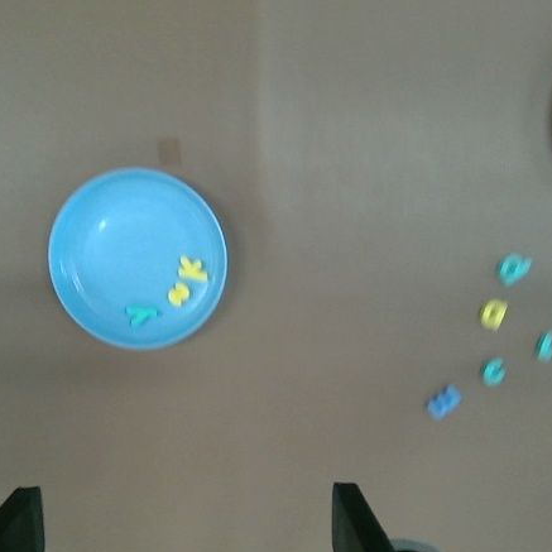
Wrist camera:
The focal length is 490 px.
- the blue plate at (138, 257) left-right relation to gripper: left
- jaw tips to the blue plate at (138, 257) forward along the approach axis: 40.4 centimetres
